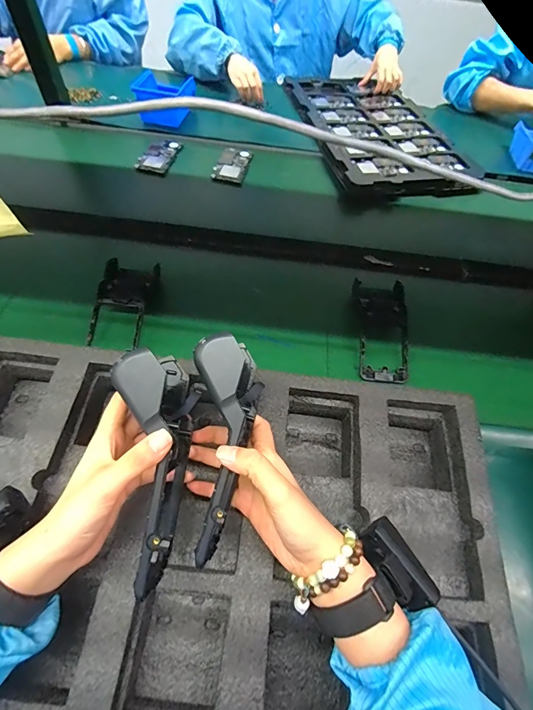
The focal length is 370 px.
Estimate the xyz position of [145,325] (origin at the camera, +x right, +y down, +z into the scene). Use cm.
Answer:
(-17.9, -4.4, 54.2)

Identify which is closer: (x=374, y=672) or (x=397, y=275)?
(x=374, y=672)

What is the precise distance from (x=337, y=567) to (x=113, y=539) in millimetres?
204

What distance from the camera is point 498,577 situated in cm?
34.7

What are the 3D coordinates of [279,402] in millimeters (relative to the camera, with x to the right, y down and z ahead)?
(15, 54, 415)

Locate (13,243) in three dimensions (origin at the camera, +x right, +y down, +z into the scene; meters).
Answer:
(-0.439, -0.193, 0.635)

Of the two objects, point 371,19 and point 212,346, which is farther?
point 371,19

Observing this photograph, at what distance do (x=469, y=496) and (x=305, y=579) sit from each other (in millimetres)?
204

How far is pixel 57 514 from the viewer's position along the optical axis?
0.267 metres

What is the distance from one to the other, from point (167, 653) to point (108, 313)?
430 mm

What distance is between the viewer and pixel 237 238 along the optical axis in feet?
2.188

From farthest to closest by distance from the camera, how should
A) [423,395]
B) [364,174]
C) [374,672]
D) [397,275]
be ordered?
[364,174] > [397,275] > [423,395] > [374,672]

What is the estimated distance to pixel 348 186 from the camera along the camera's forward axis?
0.766m

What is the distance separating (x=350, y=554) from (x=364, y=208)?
0.713 meters

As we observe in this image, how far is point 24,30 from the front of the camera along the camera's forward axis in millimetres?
695

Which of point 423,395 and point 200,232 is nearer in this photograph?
point 423,395

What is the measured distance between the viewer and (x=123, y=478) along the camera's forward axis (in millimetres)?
257

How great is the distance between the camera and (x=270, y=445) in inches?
13.01

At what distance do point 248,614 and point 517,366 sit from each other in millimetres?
540

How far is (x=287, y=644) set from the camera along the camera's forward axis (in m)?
0.362

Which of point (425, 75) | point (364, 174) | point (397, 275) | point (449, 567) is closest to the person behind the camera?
point (449, 567)

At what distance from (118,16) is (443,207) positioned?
3.327 feet

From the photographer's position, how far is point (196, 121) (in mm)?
932
